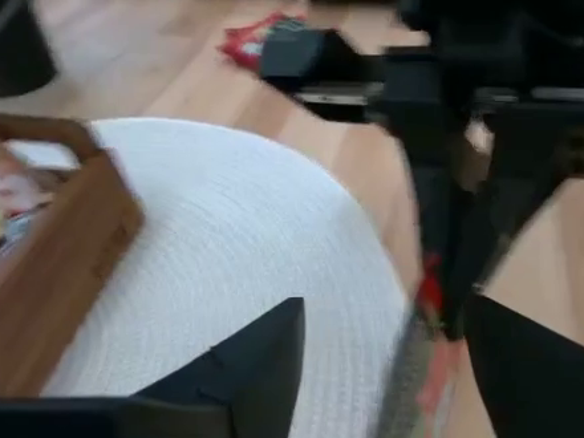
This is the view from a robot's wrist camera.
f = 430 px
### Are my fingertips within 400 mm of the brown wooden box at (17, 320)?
Yes.

